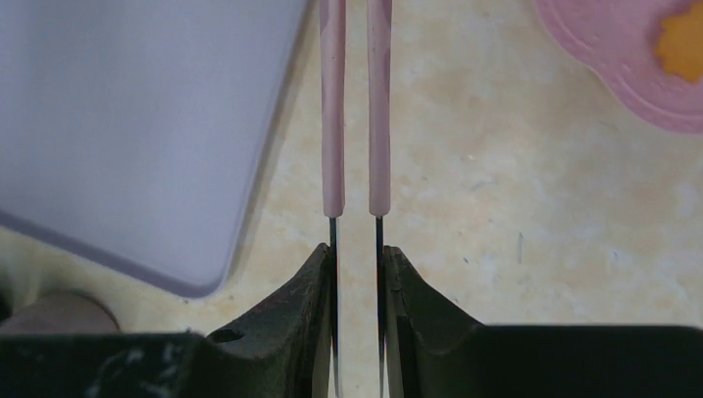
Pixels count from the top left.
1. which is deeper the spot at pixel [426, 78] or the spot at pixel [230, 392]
spot at pixel [426, 78]
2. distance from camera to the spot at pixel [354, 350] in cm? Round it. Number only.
35
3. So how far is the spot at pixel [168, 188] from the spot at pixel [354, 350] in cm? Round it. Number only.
20
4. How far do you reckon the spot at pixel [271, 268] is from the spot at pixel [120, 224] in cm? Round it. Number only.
13
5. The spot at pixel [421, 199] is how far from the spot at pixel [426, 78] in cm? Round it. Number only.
8
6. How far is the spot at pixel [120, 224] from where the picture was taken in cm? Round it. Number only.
34
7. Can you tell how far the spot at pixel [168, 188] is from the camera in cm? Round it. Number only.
33
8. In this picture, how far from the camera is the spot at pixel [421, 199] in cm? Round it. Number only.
30
